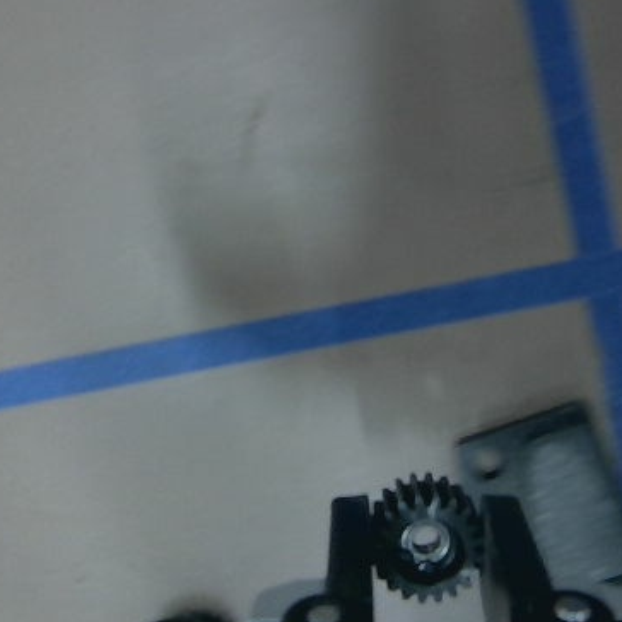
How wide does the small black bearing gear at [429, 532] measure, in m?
0.019 m

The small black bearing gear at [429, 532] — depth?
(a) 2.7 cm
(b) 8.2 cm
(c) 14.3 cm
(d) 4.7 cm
c

